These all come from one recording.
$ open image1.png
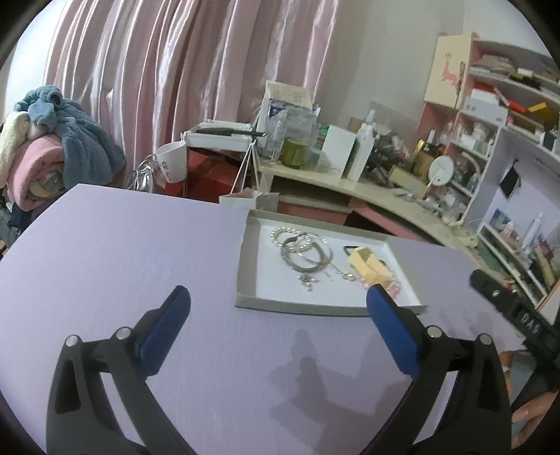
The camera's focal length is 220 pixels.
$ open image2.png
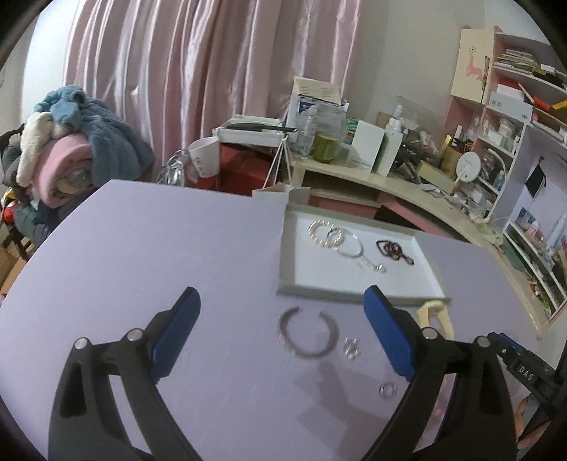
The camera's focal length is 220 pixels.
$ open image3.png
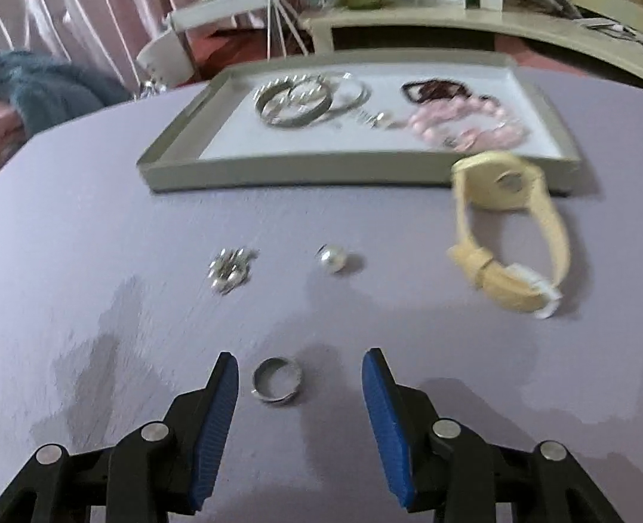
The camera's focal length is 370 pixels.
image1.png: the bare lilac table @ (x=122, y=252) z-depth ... 0.252 metres
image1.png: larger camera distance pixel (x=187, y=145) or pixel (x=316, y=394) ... pixel (x=187, y=145)
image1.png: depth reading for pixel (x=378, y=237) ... 0.423 metres
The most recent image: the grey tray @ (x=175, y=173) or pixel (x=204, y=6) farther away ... pixel (x=204, y=6)
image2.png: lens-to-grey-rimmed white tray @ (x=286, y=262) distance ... 0.318 metres
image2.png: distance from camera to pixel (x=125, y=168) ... 0.755 metres
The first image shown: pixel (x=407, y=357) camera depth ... 0.061 metres
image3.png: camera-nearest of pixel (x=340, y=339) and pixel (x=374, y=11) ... pixel (x=340, y=339)
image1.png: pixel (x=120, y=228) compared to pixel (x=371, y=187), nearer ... pixel (x=120, y=228)
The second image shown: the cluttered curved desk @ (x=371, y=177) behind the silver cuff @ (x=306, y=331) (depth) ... 0.528 metres
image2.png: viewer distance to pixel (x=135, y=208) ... 0.353 metres
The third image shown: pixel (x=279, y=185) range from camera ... 0.234 metres
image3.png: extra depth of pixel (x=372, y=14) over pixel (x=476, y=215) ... 0.387 metres
